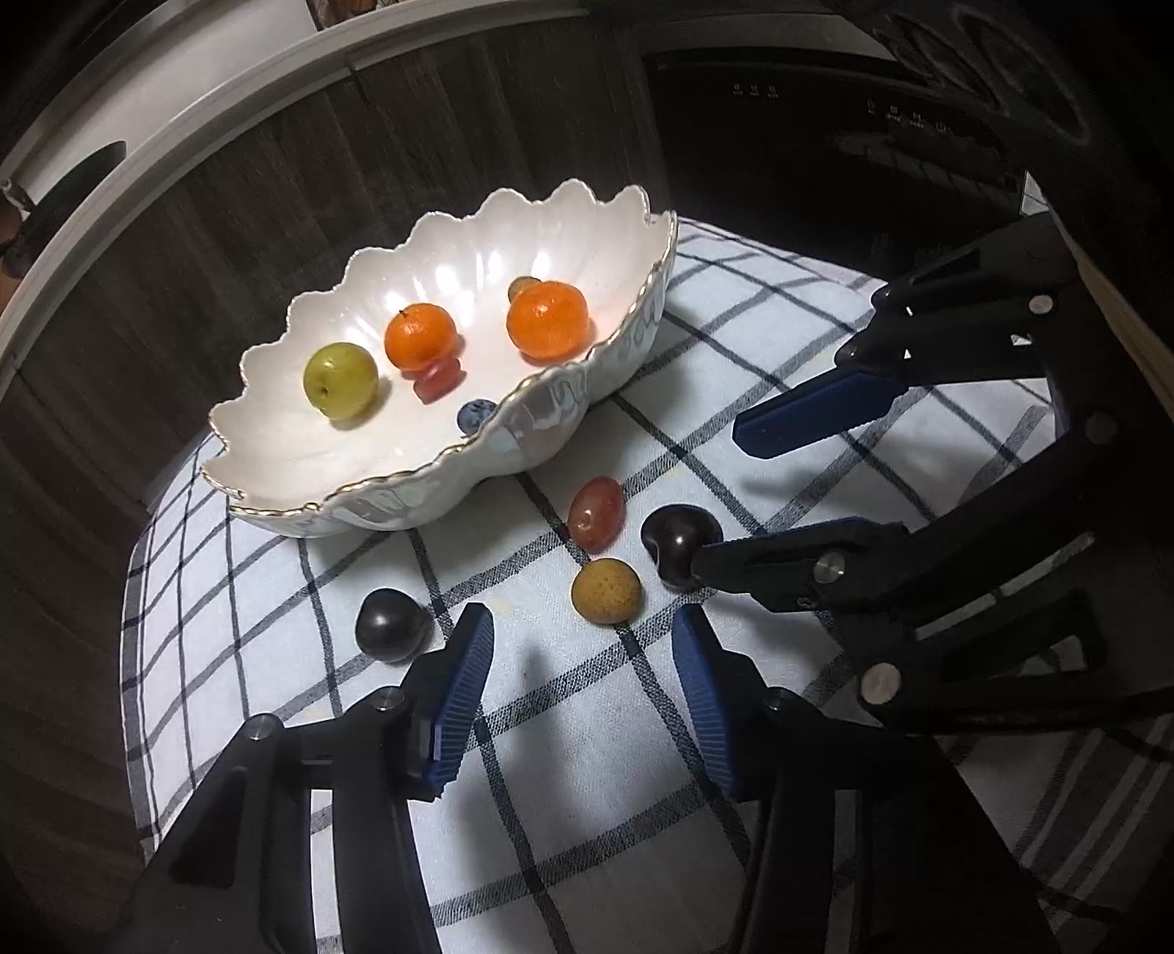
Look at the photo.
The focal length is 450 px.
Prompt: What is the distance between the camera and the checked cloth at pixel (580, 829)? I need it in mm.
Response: It's 111 mm away.

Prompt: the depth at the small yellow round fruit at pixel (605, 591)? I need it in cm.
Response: Looks like 14.2 cm.

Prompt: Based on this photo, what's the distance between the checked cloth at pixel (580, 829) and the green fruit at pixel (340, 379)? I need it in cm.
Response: They're about 25.0 cm apart.

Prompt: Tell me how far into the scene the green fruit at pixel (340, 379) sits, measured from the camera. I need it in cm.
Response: About 22.9 cm from the camera.

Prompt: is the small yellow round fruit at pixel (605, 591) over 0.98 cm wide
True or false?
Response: true

